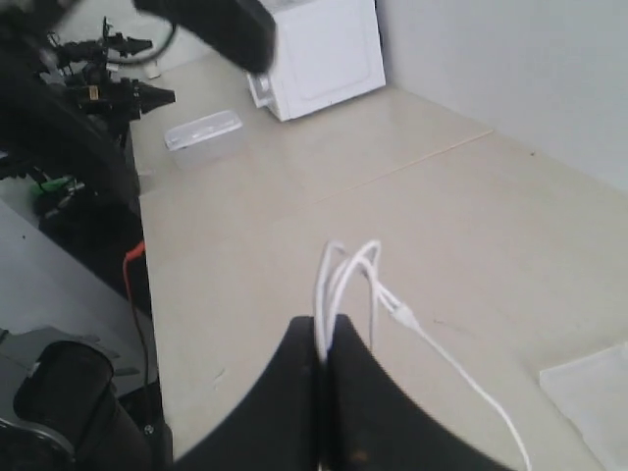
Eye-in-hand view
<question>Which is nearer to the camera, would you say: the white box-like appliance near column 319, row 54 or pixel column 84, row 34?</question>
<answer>The white box-like appliance near column 319, row 54.</answer>
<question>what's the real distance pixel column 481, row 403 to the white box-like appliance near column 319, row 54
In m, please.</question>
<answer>~0.90 metres.</answer>
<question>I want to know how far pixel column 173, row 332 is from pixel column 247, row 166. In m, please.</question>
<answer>~0.48 metres.</answer>
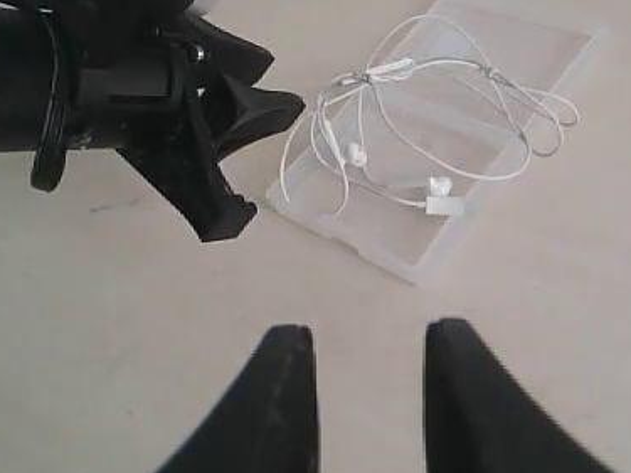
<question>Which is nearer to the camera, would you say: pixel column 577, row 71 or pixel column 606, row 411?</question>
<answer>Pixel column 606, row 411.</answer>
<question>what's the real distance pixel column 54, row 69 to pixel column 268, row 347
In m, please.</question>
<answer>~0.21 metres.</answer>
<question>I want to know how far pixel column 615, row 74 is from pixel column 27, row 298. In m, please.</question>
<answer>~0.37 metres.</answer>
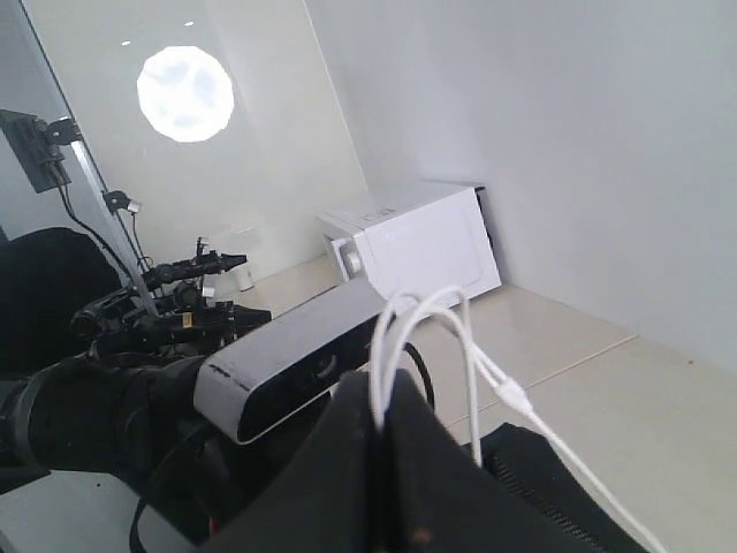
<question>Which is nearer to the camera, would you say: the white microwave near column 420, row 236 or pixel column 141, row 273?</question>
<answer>The white microwave near column 420, row 236.</answer>
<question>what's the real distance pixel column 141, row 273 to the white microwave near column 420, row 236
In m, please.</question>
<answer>~0.76 metres.</answer>
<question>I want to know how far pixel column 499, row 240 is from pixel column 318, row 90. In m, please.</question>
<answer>~1.11 metres.</answer>
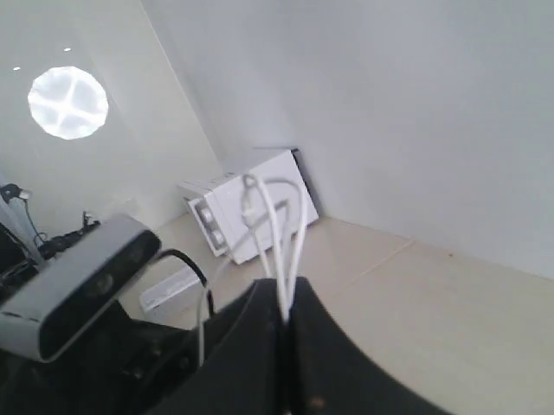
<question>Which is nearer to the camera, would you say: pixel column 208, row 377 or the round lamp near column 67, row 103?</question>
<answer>Pixel column 208, row 377.</answer>
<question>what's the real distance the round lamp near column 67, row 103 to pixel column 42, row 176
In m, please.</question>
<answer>~0.36 metres.</answer>
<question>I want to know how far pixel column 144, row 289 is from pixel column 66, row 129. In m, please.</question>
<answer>~0.97 metres.</answer>
